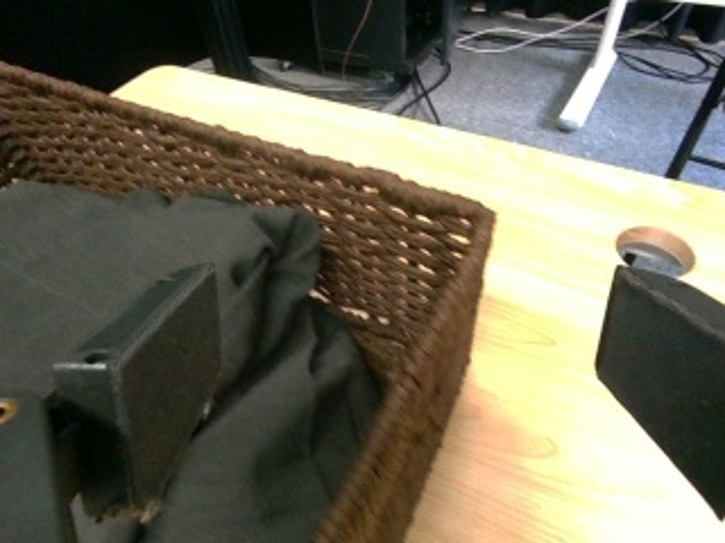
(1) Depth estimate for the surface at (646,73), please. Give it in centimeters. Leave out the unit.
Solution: 163.1
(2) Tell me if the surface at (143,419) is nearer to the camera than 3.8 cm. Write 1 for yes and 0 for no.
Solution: 0
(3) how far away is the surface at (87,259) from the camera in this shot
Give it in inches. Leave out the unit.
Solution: 10.3
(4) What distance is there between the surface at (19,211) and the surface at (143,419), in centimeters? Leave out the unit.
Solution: 26.2
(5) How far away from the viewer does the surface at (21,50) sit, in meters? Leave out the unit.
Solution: 1.072
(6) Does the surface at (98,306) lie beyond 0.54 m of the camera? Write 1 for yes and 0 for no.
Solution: 0
